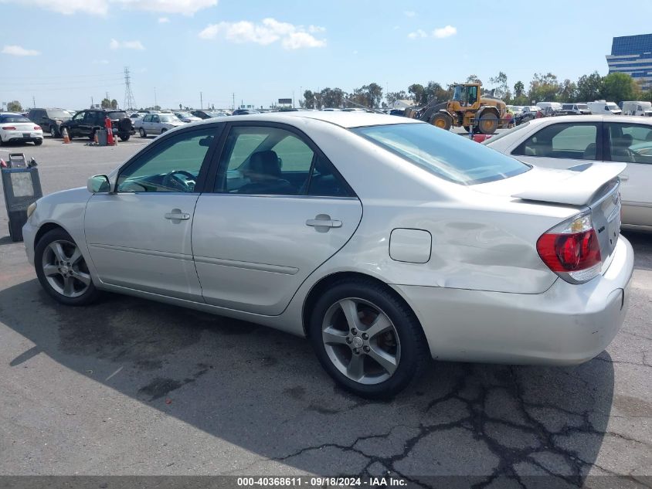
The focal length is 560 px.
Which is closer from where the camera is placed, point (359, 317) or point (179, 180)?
point (359, 317)

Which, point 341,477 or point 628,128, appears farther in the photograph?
point 628,128

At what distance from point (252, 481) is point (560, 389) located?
1.90 metres

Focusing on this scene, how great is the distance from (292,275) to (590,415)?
183cm

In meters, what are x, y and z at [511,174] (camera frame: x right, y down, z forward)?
(1.17, -0.44, 3.54)

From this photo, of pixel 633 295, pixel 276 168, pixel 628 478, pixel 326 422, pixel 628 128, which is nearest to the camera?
pixel 628 478

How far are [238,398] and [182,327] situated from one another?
125cm

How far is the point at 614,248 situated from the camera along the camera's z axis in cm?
329

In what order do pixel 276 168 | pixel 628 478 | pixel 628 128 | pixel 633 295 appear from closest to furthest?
1. pixel 628 478
2. pixel 276 168
3. pixel 633 295
4. pixel 628 128

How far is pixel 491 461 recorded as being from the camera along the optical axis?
2.69m

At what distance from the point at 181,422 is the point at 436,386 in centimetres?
151

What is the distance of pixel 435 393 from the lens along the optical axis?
10.9ft

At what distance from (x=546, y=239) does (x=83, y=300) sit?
3.76 meters

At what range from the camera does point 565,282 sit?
271 centimetres

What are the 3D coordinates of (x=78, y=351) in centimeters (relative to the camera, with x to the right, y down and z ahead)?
(-176, 76, 397)

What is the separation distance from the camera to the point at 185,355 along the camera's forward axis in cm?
390

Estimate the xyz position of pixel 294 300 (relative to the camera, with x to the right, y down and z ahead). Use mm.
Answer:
(-190, 342, 3400)

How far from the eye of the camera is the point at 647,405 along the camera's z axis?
3.16 metres

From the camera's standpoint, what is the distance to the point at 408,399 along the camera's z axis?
10.7 ft

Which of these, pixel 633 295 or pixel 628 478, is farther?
pixel 633 295

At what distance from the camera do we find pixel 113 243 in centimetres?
426

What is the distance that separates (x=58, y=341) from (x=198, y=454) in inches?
76.1

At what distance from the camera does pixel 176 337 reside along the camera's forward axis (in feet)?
13.8
